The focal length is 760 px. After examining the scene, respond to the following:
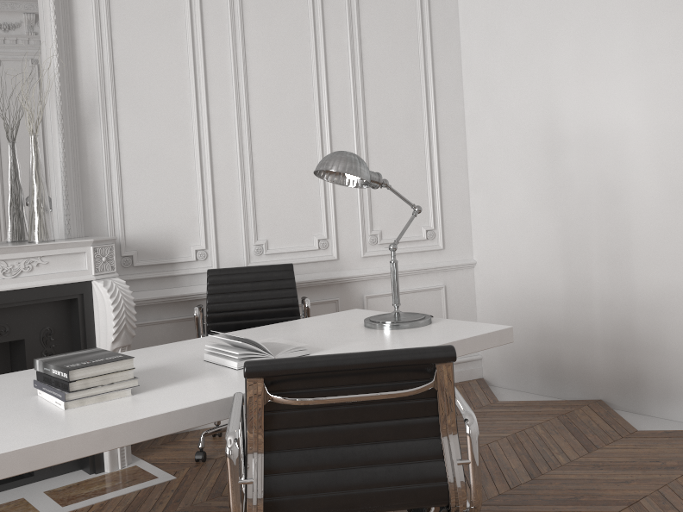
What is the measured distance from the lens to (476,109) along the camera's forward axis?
497cm

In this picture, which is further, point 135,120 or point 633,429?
point 135,120

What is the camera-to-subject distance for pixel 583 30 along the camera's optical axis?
431cm

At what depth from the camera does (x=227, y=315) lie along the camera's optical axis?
4.13 meters

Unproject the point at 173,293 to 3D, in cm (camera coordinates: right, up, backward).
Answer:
(-94, -21, -429)

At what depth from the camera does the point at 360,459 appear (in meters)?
1.81

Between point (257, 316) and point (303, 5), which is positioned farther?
point (303, 5)

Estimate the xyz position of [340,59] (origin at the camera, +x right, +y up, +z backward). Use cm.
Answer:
(-1, 122, -468)

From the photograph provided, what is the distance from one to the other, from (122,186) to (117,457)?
1424 mm

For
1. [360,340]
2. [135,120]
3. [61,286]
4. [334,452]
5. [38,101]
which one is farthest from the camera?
[135,120]

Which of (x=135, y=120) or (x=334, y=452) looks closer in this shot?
(x=334, y=452)

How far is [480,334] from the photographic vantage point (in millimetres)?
2746

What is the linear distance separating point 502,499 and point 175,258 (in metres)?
2.20

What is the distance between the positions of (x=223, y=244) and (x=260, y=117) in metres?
0.78

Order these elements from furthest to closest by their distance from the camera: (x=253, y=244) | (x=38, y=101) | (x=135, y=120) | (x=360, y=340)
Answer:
(x=253, y=244)
(x=135, y=120)
(x=38, y=101)
(x=360, y=340)

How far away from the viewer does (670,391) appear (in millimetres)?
4149

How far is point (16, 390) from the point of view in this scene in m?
2.32

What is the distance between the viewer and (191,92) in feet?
14.1

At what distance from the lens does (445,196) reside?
16.5 feet

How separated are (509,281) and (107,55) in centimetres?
279

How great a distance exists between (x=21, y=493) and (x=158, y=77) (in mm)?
2238

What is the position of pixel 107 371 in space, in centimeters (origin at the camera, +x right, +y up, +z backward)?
(-64, -32, -212)

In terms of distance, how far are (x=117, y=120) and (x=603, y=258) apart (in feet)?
9.32
